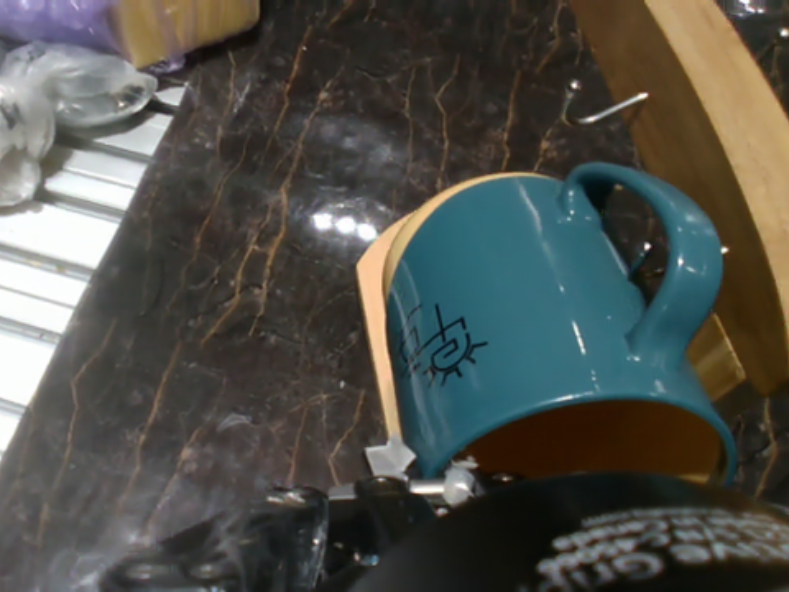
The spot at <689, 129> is 21.6 cm above the countertop.
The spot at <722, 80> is 22.5 cm above the countertop.
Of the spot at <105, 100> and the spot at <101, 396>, the spot at <101, 396> is lower.
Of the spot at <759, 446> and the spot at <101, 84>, the spot at <759, 446> is lower.
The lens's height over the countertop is 37.8 cm.
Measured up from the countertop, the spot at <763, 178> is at 22.3 cm.
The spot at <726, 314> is 20.2 cm above the countertop.
